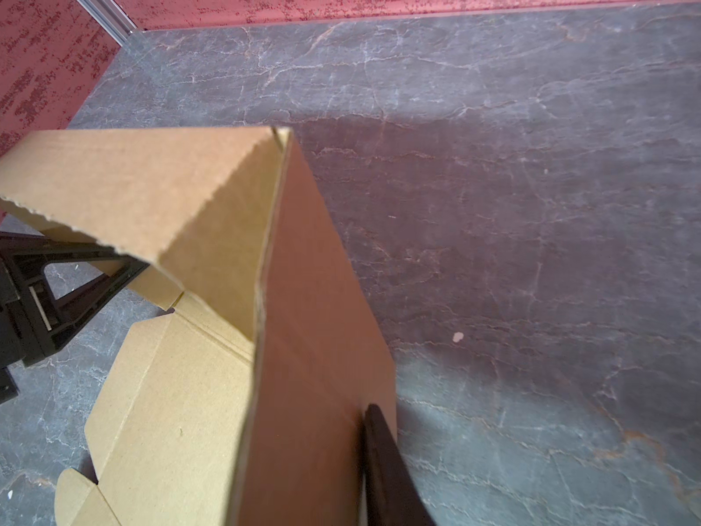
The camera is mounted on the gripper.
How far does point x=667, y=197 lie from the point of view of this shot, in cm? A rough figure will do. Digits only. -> 19
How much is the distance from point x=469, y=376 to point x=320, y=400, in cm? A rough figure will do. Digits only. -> 15
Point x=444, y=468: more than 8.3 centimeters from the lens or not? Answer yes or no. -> Yes
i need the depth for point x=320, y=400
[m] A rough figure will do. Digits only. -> 0.07
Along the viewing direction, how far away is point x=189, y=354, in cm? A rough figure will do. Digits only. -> 25
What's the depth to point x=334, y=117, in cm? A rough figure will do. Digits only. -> 30
